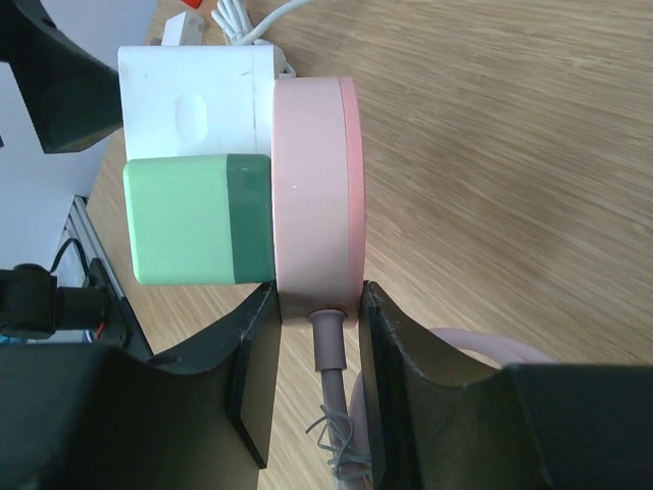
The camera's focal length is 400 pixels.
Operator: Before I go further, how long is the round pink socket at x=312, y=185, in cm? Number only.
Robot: 7.6
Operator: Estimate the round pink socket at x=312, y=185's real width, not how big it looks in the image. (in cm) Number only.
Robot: 2.7
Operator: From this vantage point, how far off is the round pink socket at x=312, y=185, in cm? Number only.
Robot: 11.8
